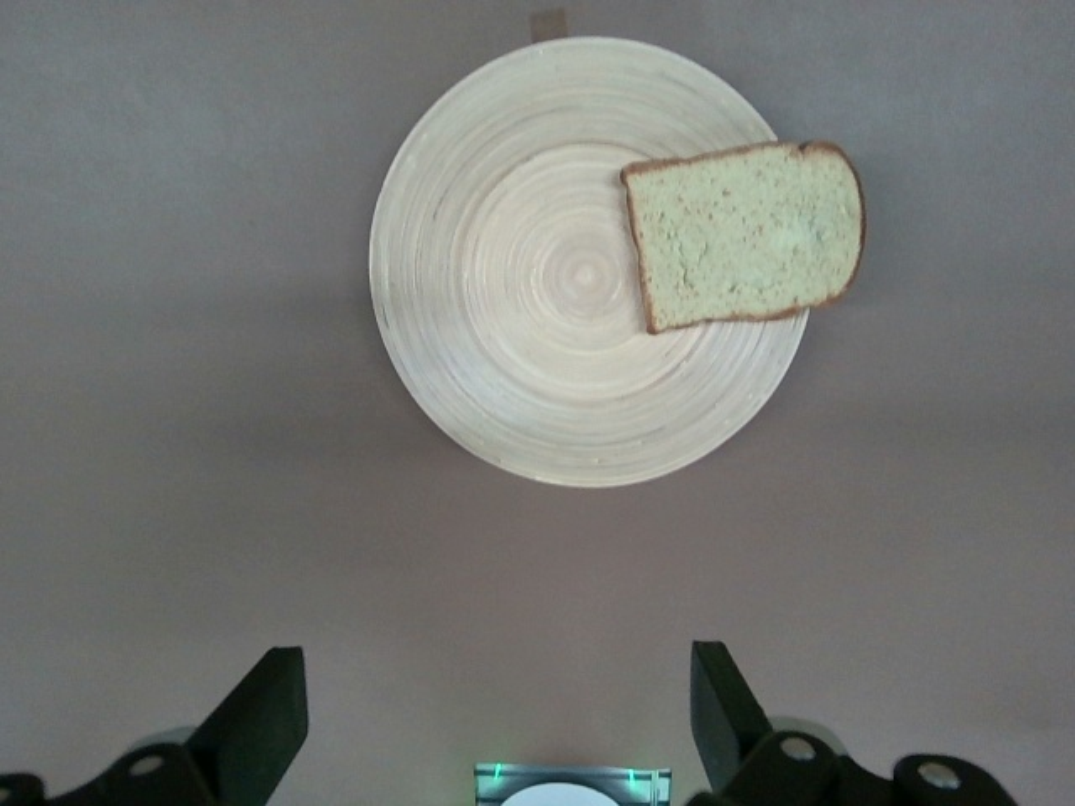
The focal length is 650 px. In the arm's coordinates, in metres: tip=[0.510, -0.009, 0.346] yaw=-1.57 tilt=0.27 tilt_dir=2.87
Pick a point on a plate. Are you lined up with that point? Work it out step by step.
Plate: pixel (506, 293)
Going straight down, the gripper lands at: (562, 336)
Error right in the picture ≈ -0.040 m
Error up in the picture ≈ 0.033 m
Picture right, in the arm's axes = (cos(yaw), sin(yaw)) = (cos(-1.57), sin(-1.57)) = (0.001, -1.000)
Picture up, in the arm's axes = (-sin(yaw), cos(yaw)) = (1.000, 0.001)
Move = error right * picture right + error up * picture up = -0.040 * (0.001, -1.000) + 0.033 * (1.000, 0.001) = (0.033, 0.040) m
Target = tip + move = (0.510, -0.009) + (0.033, 0.040) = (0.543, 0.031) m
Length of the move = sqrt(0.033^2 + 0.040^2) = 0.052 m
Lined up (within 0.02 m)? 0.052 >= 0.02, so no
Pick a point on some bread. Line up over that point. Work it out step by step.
Bread: pixel (748, 234)
Going straight down, the gripper lands at: (562, 336)
Error right in the picture ≈ 0.120 m
Error up in the picture ≈ 0.077 m
Picture right, in the arm's axes = (cos(yaw), sin(yaw)) = (cos(-1.57), sin(-1.57)) = (0.001, -1.000)
Picture up, in the arm's axes = (-sin(yaw), cos(yaw)) = (1.000, 0.001)
Move = error right * picture right + error up * picture up = 0.120 * (0.001, -1.000) + 0.077 * (1.000, 0.001) = (0.077, -0.120) m
Target = tip + move = (0.510, -0.009) + (0.077, -0.120) = (0.587, -0.129) m
Length of the move = sqrt(0.077^2 + (-0.120)^2) = 0.143 m
Lined up to begin with (within 0.02 m)? 0.143 >= 0.02, so no
